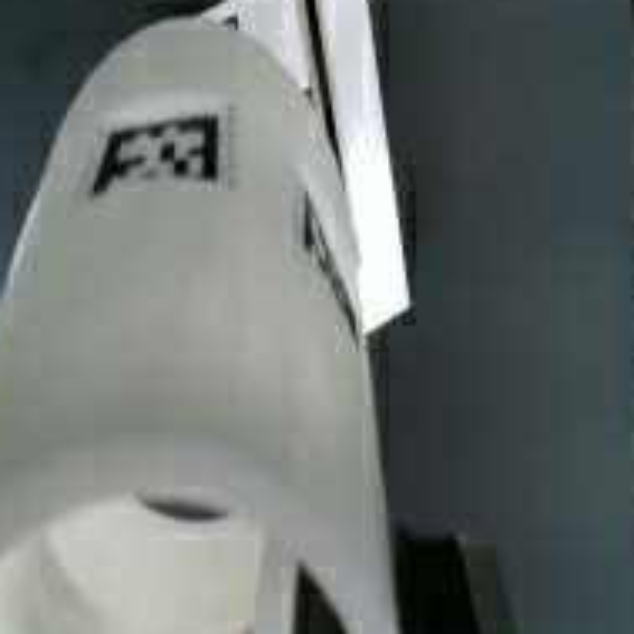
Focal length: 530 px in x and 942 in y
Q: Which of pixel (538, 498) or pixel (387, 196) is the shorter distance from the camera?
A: pixel (387, 196)
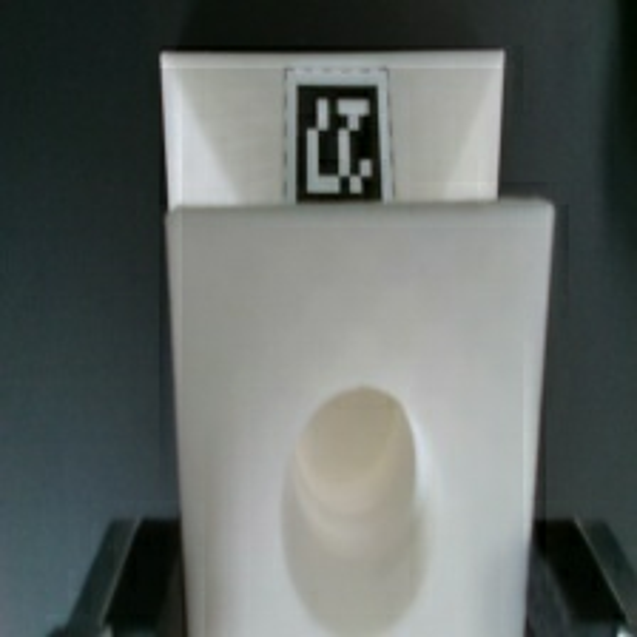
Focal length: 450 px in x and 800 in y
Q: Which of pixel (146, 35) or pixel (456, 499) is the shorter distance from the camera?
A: pixel (456, 499)
